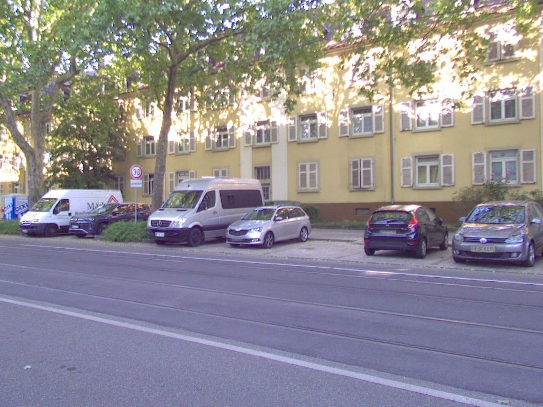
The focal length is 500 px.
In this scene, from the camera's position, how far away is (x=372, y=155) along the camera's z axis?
28.7 metres

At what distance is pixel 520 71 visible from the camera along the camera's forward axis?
25.1 meters

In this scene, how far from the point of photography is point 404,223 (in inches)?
572

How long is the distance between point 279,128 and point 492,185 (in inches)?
490

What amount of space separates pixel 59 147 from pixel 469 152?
28730mm

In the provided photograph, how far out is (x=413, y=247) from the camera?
14426 mm

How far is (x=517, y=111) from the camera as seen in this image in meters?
25.2

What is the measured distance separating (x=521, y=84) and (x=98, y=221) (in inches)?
816

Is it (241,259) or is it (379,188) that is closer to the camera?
(241,259)

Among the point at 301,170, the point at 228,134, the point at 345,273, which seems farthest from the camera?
the point at 228,134

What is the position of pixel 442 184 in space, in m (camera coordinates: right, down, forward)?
(8.59, -0.95, 26.74)

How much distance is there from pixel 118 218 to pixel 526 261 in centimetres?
1670

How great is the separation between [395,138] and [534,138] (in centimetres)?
634

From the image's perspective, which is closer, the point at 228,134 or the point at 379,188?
the point at 379,188

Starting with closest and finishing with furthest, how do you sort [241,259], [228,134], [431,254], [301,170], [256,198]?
[241,259] < [431,254] < [256,198] < [301,170] < [228,134]

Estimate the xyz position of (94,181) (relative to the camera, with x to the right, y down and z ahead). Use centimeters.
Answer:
(-1315, -160, 3564)

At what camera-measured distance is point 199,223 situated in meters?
18.3

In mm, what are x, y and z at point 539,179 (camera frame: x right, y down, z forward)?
(12166, -1087, 24637)

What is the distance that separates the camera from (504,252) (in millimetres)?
12680

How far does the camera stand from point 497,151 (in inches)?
1011

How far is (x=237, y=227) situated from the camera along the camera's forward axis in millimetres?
17679

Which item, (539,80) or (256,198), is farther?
(539,80)

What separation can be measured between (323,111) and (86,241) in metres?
15.9
